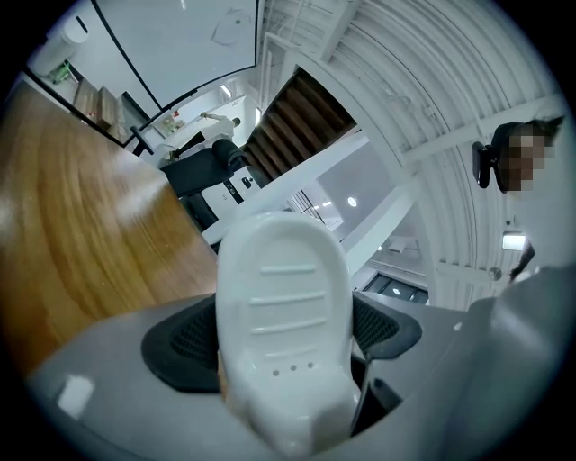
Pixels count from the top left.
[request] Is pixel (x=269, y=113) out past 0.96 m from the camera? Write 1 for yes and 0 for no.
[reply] 1
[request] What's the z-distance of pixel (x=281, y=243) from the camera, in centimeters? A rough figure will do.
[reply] Around 8 cm.
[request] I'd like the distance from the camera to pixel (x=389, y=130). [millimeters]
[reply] About 1176 mm.
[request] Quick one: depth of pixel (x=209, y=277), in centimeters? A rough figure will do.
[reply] I'd say 35 cm.
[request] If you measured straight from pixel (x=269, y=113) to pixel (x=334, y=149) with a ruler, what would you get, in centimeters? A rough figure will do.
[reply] They're about 169 cm apart.
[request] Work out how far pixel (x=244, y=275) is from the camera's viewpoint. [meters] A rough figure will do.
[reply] It's roughly 0.07 m from the lens.
